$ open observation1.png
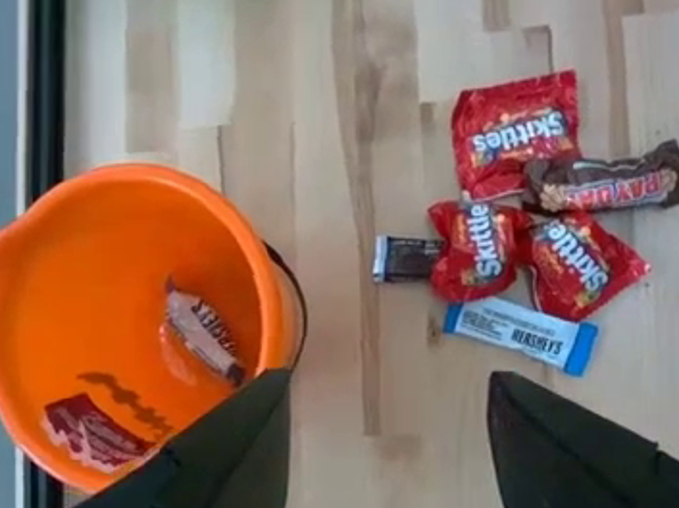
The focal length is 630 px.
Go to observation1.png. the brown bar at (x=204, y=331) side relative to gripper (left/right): Left
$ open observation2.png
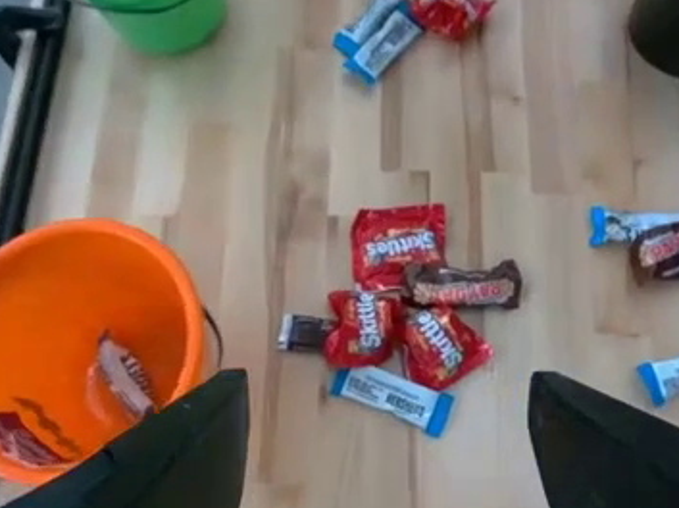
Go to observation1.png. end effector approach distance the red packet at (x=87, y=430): 208 mm
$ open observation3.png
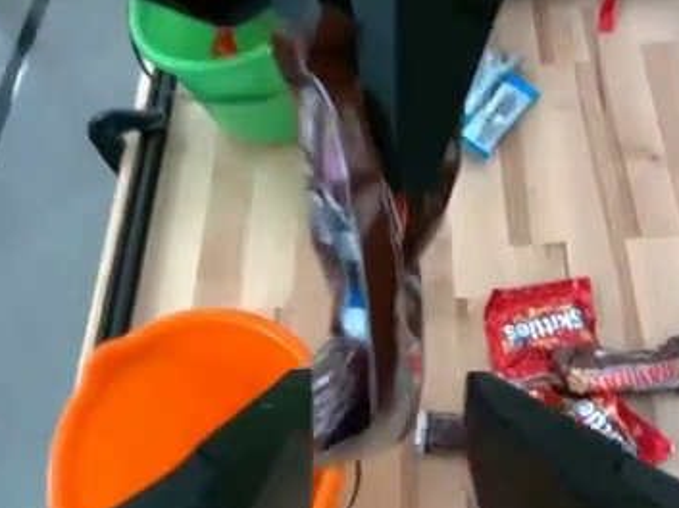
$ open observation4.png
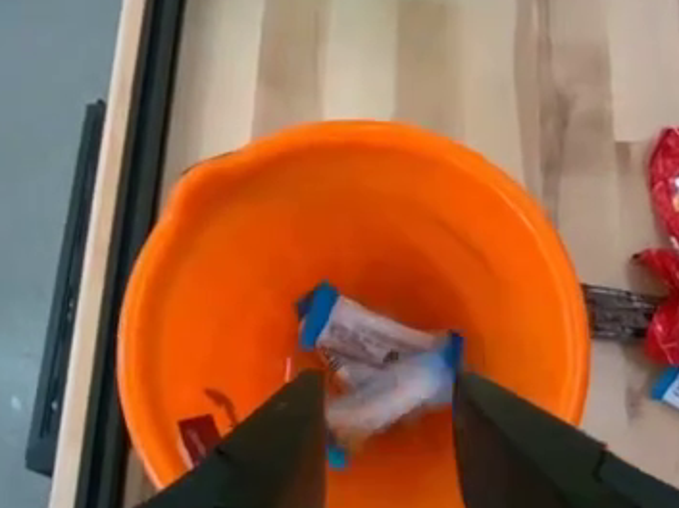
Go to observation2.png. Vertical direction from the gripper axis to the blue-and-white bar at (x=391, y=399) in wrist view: Down
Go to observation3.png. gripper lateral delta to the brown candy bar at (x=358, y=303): 6 mm to the left
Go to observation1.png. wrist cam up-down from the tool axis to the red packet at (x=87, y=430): 141 mm down
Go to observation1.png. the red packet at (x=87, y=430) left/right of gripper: Left
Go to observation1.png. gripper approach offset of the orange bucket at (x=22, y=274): 226 mm
